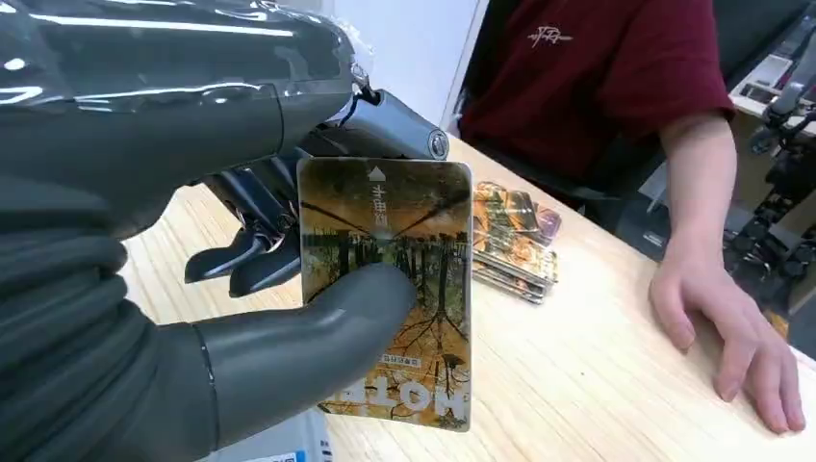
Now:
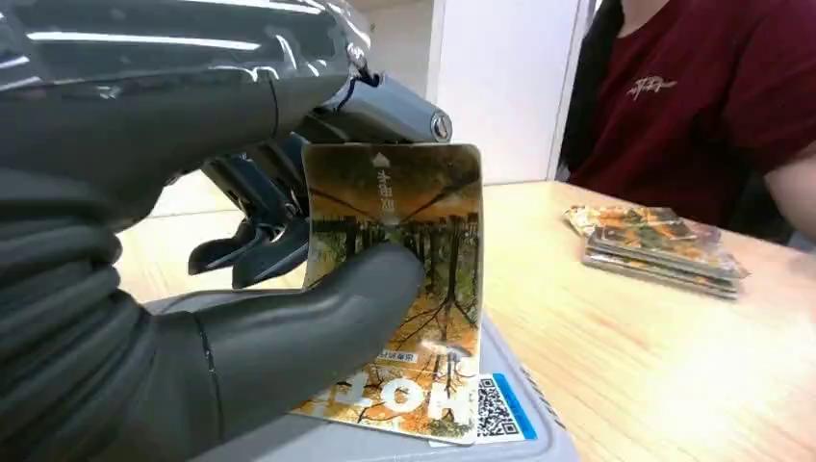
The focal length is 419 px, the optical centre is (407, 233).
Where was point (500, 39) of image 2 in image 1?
[389, 22]
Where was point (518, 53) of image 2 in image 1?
[406, 36]
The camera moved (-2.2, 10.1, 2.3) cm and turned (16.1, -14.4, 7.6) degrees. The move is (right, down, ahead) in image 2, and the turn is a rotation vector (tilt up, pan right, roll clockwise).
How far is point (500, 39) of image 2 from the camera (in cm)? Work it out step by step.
Same point in image 1: (389, 22)
Lens distortion: small
Without the rotation = (389, 22) rotated by (-16.1, 14.4, -7.6) degrees = (474, 150)
Parallax in y = 150 − 39 = 111 px
Pixels from centre = 150 − 233 = -83 px
Depth = (focal length × move down − pixels from centre × move ahead) / parallax = (419 × 10.1 − (-83) × 2.3) / 111 = (4231.9 − (-190.9)) / 111 = 4422.8 / 111 = 39.8 cm
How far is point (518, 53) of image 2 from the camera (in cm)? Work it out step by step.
Same point in image 1: (406, 36)
Lens distortion: small
Without the rotation = (406, 36) rotated by (-16.1, 14.4, -7.6) degrees = (492, 158)
Parallax in y = 158 − 53 = 105 px
Pixels from centre = 158 − 233 = -75 px
Depth = (focal length × move down − pixels from centre × move ahead) / parallax = (419 × 10.1 − (-75) × 2.3) / 105 = (4231.9 − (-172.5)) / 105 = 4404.4 / 105 = 41.9 cm
